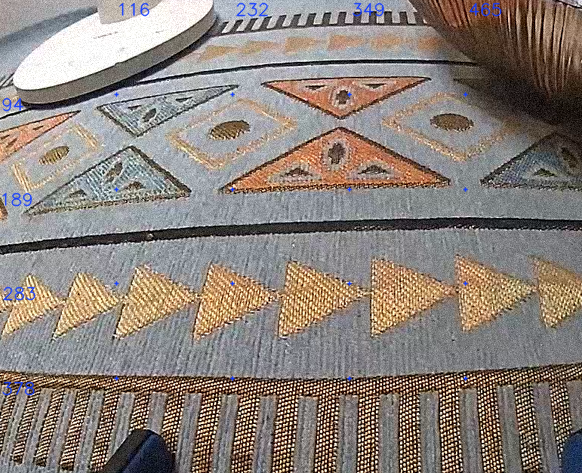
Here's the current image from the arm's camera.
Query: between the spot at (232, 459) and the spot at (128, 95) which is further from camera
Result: spot at (128, 95)
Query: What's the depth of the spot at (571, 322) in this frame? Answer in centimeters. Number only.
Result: 16.7
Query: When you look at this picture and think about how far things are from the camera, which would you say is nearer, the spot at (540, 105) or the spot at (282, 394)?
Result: spot at (282, 394)
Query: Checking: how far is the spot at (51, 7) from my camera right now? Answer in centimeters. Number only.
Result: 57.7
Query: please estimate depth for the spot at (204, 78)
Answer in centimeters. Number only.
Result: 36.2
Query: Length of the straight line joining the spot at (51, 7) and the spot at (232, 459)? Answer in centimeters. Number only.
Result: 70.0
